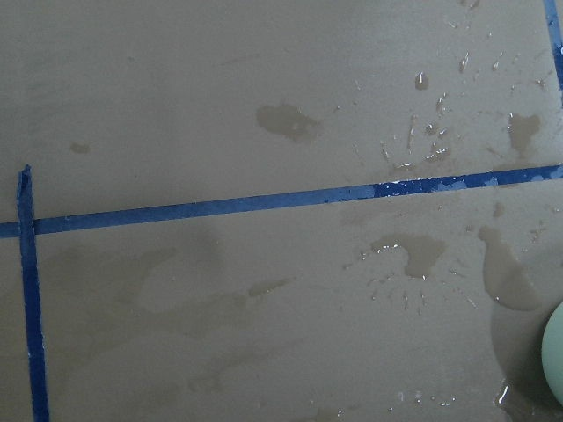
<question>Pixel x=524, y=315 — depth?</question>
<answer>11.6 inches</answer>
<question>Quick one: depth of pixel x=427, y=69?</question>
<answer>11.9 inches</answer>
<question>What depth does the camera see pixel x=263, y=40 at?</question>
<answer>11.5 inches</answer>
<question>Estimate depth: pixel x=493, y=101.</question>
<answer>12.0 inches</answer>
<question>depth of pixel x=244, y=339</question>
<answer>10.8 inches</answer>
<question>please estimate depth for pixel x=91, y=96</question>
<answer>11.0 inches</answer>
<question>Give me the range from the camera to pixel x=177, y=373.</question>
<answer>10.6 inches</answer>
